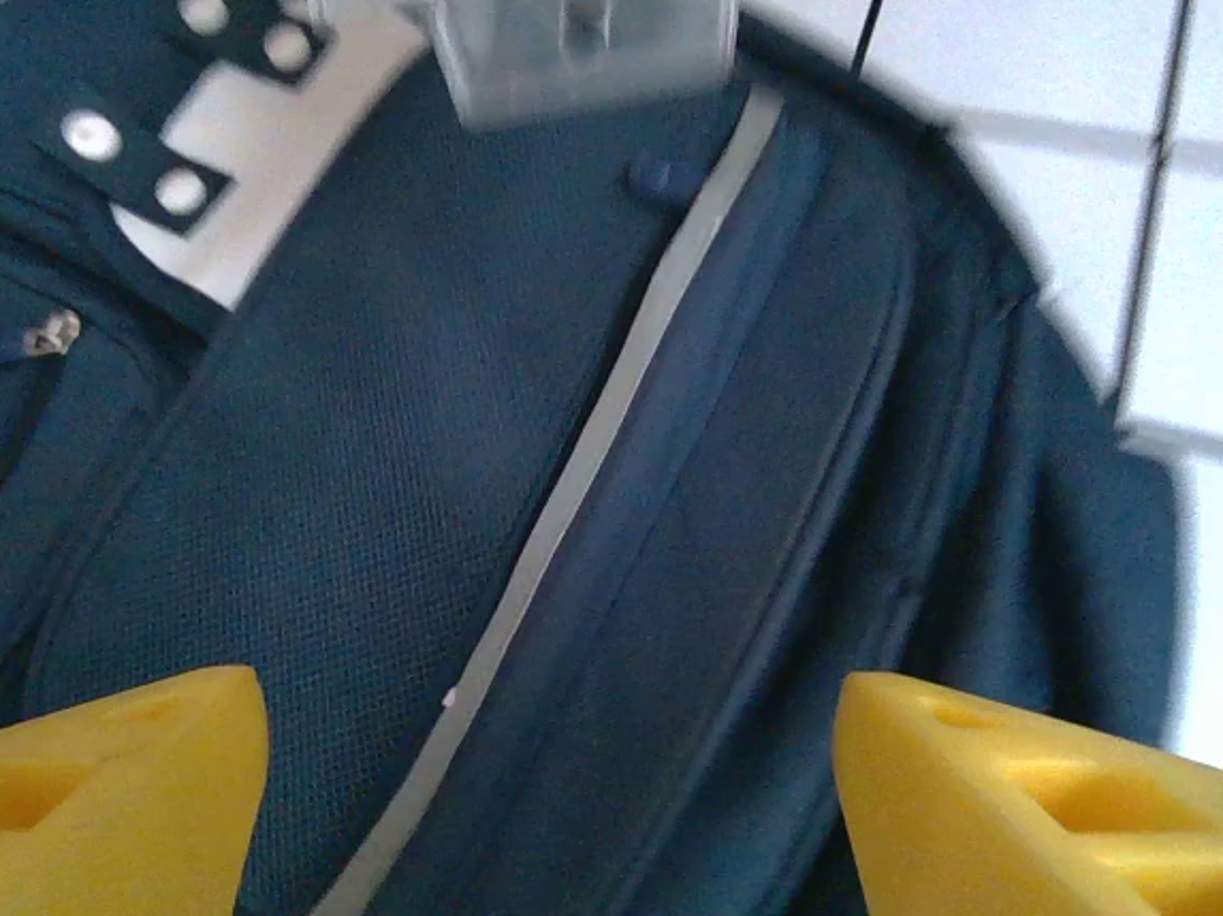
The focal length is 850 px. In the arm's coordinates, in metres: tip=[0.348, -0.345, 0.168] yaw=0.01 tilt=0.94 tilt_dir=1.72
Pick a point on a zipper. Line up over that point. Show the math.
Zipper: at (54, 338)
Spot straight below the gripper: (621, 767)
Error right in the picture ≈ -0.158 m
Error up in the picture ≈ 0.115 m
Picture right, in the arm's axes = (cos(yaw), sin(yaw)) = (cos(0.01), sin(0.01)) = (1.000, 0.010)
Picture up, in the arm's axes = (-sin(yaw), cos(yaw)) = (-0.010, 1.000)
Move = error right × picture right + error up × picture up = -0.158 × (1.000, 0.010) + 0.115 × (-0.010, 1.000) = (-0.159, 0.113) m
Target = tip + move = (0.348, -0.345) + (-0.159, 0.113) = (0.189, -0.232) m
Distance to move = √((-0.159)² + 0.113²) = 0.195 m
Lined up to begin with (within 0.02 m)? 0.195 ≥ 0.02, so no
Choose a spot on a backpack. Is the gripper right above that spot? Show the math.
Backpack: at (594, 434)
Spot straight below the gripper: (621, 767)
Error right in the picture ≈ -0.003 m
Error up in the picture ≈ 0.070 m
Picture right, in the arm's axes = (cos(yaw), sin(yaw)) = (cos(0.01), sin(0.01)) = (1.000, 0.010)
Picture up, in the arm's axes = (-sin(yaw), cos(yaw)) = (-0.010, 1.000)
Move = error right × picture right + error up × picture up = -0.003 × (1.000, 0.010) + 0.070 × (-0.010, 1.000) = (-0.004, 0.070) m
Target = tip + move = (0.348, -0.345) + (-0.004, 0.070) = (0.344, -0.275) m
Distance to move = √((-0.004)² + 0.070²) = 0.070 m
Lined up (within 0.02 m)? 0.070 ≥ 0.02, so no
